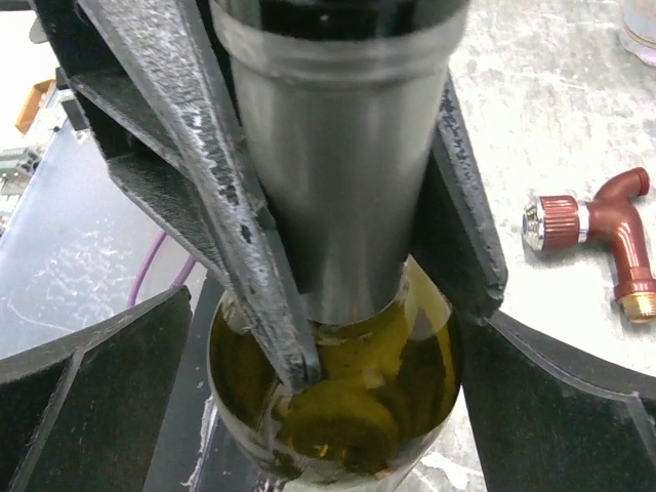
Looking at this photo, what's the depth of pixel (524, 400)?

It's about 8.9 centimetres away.

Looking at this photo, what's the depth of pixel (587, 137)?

It's about 34.2 centimetres away.

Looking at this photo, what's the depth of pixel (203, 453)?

It's about 35.7 centimetres away.

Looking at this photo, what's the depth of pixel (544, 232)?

It's about 29.3 centimetres away.

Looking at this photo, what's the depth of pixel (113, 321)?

It's about 11.0 centimetres away.

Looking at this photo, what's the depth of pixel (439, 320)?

It's about 10.3 centimetres away.

